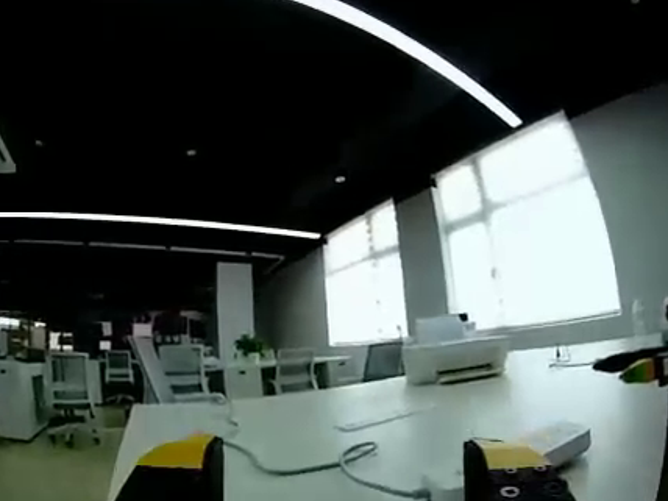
- depth at the spot at 445,83: 244 centimeters.
- larger camera distance the spot at 425,230 or the spot at 300,231: The spot at 300,231.
- the spot at 397,297 z distance from camera: 380 centimeters.
- nearer the camera, the spot at 528,384 or the spot at 570,233: The spot at 528,384.
- Euclidean distance the spot at 528,384 to the spot at 456,369: 37 centimeters.
- camera-to-spot at 456,369 distance: 116 centimeters.
- Distance (the spot at 445,83, the spot at 300,231): 290 centimeters.
